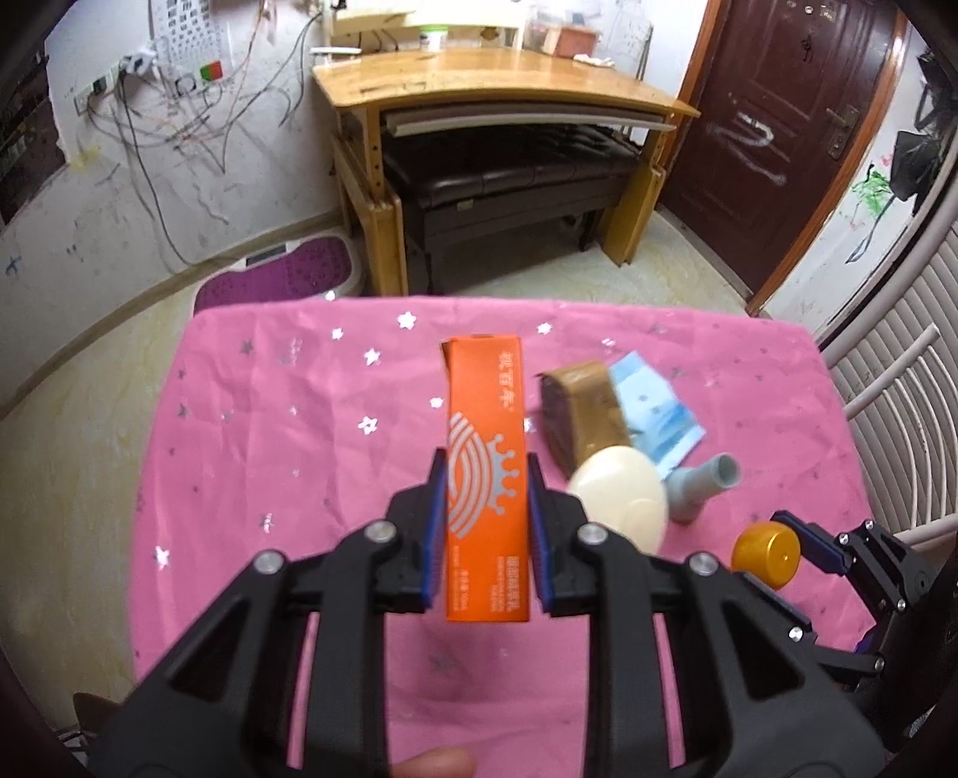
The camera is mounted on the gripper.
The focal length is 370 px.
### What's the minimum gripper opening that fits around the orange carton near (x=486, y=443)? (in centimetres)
2.3 centimetres

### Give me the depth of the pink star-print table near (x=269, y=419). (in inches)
7.4 inches

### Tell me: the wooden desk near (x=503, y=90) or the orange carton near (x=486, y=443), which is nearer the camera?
the orange carton

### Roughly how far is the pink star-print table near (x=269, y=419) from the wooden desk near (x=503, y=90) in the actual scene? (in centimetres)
79.0 centimetres

